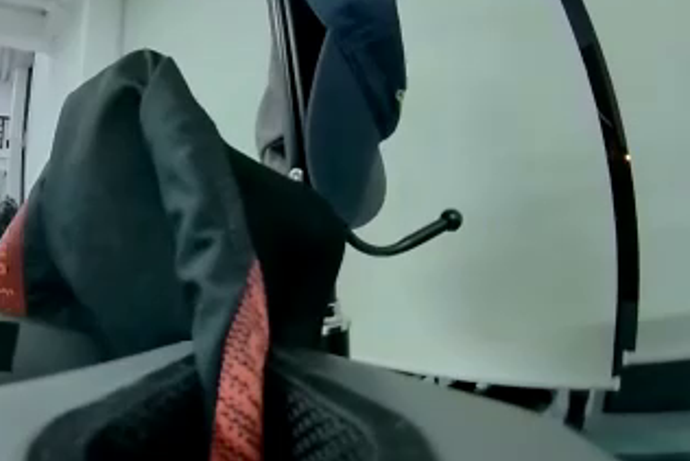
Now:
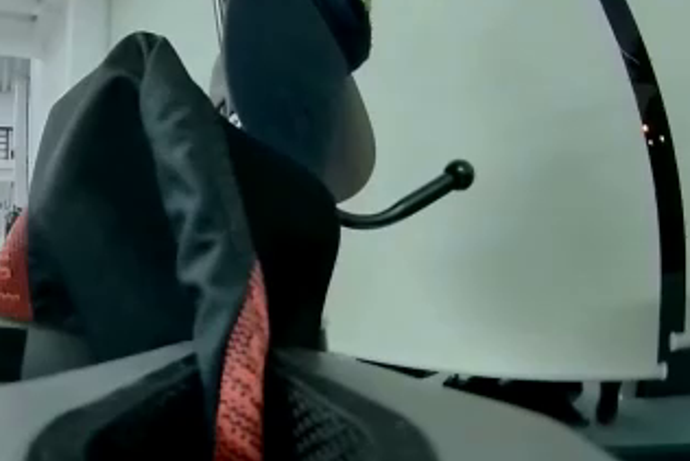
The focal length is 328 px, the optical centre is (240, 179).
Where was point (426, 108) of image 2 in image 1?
[426, 146]
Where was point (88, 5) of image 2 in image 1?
[102, 7]
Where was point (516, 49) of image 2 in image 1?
[507, 103]
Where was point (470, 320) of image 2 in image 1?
[452, 330]
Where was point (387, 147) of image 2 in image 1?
[393, 186]
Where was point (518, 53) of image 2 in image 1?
[509, 107]
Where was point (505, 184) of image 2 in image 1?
[485, 222]
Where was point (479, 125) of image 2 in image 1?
[466, 168]
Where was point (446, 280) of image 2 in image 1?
[433, 295]
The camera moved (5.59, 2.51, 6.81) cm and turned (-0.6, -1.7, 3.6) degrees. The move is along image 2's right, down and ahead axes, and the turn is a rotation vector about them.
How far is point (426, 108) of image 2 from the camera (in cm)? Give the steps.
Same point in image 1: (426, 146)
Lens distortion: too large to triangulate
Depth by eye ≈ 47.0 cm
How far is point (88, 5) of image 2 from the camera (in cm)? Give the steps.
Same point in image 1: (102, 7)
Lens distortion: too large to triangulate
Depth by eye ≈ 163.6 cm
